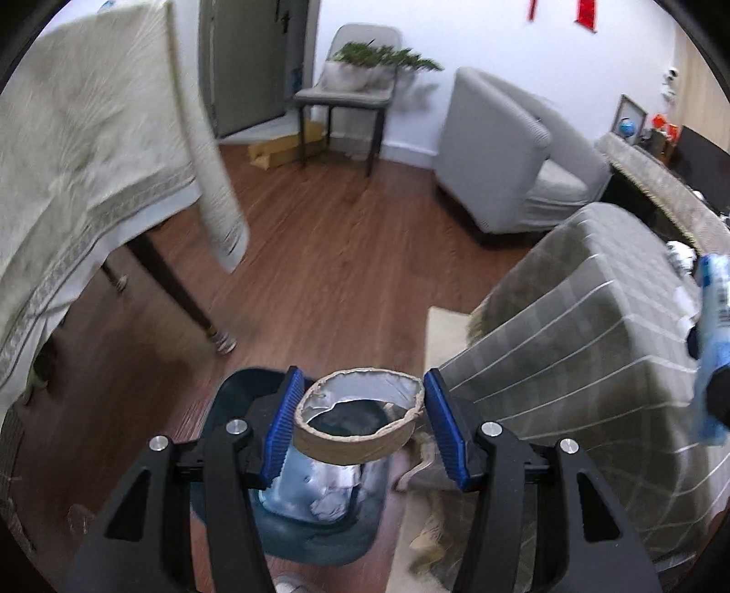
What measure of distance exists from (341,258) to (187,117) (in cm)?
69.0

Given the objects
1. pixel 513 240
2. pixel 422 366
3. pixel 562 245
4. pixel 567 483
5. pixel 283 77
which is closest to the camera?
pixel 567 483

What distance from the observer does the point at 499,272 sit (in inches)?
37.69

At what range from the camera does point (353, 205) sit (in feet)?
3.692

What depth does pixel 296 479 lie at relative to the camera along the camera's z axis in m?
0.471

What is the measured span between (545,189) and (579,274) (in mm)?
871

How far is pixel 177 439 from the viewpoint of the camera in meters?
0.475

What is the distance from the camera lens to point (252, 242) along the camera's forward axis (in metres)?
0.918

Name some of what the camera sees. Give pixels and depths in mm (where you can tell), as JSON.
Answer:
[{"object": "bin", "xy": [292, 516], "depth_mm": 415}, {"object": "short cardboard ring", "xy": [358, 418]}]

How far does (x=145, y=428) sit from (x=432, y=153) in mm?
1782

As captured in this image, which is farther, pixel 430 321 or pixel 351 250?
pixel 351 250

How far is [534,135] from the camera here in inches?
24.10

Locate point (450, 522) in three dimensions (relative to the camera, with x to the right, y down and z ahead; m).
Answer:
(0.158, 0.398, 0.374)

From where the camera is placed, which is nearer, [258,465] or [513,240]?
[258,465]

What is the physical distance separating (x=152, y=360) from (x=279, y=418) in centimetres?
74.6

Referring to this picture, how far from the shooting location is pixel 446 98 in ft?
3.858

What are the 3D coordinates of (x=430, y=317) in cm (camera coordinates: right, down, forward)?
(19.0, 4.2, 78.5)

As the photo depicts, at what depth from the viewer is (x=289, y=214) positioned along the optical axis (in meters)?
1.045
